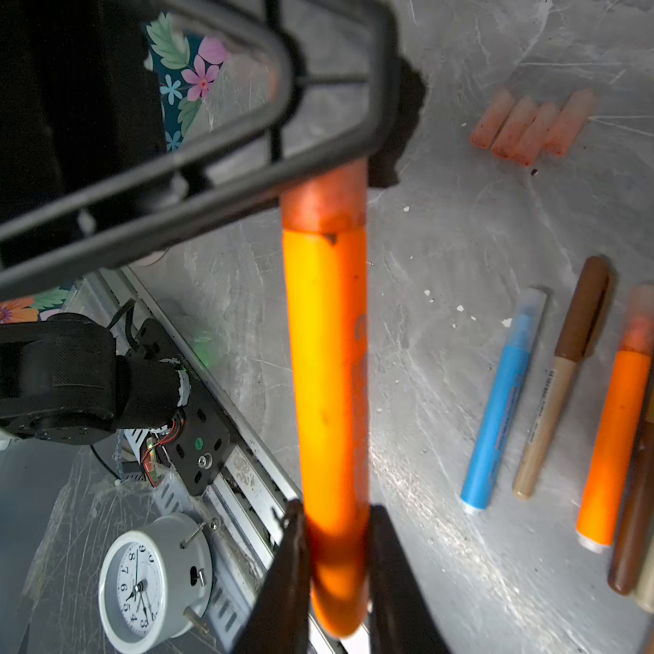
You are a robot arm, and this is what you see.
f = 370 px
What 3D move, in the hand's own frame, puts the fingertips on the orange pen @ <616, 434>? right by 14.8 centimeters, then down by 4.8 centimeters, then forward by 8.4 centimeters
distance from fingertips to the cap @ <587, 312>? 19.4 centimeters
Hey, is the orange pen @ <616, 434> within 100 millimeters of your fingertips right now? no
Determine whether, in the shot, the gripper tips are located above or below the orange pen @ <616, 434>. below
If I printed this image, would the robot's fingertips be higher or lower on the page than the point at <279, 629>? higher
